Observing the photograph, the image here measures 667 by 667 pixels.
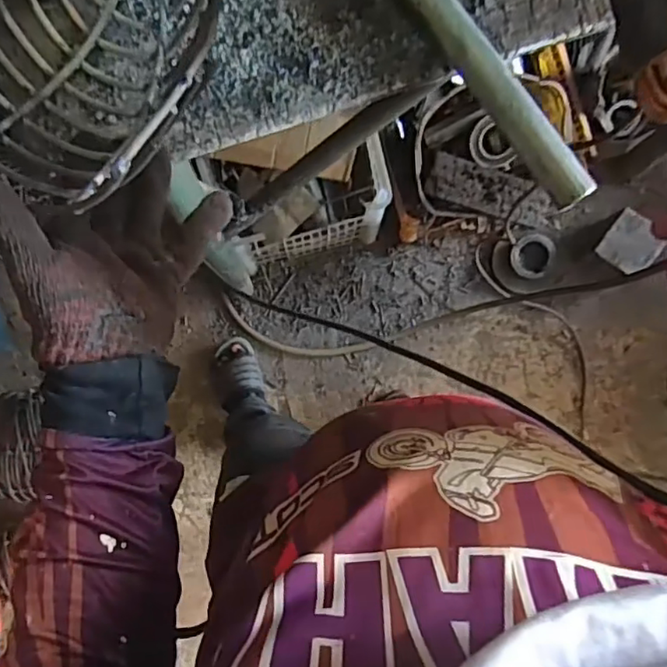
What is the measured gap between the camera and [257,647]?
229mm

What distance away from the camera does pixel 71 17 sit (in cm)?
42.4

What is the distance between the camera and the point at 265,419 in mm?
826

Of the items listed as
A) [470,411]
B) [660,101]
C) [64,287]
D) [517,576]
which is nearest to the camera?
[517,576]

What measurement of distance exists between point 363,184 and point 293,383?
16.82 inches

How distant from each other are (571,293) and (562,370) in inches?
6.17

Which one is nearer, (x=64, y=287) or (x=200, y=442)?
(x=64, y=287)

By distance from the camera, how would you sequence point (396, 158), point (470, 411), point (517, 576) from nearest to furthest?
1. point (517, 576)
2. point (470, 411)
3. point (396, 158)

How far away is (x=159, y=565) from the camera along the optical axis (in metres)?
0.334

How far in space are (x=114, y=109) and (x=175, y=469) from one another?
0.256 m

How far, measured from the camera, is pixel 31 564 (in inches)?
11.89

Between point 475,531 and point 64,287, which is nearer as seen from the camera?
point 475,531

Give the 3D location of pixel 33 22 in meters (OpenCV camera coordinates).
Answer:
(-0.211, -0.215, 0.417)

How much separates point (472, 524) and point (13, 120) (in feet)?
1.241

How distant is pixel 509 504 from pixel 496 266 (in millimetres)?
1056

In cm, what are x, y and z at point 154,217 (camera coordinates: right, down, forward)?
(-12.6, -7.9, 41.3)

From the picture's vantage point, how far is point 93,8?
42.9cm

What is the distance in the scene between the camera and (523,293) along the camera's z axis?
51.16 inches

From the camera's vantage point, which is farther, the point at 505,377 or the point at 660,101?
the point at 505,377

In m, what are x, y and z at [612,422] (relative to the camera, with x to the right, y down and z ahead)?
(0.554, 0.191, 1.300)

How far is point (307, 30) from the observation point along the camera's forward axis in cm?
43.6

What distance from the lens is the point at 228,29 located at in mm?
435

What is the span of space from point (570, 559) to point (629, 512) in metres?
0.067
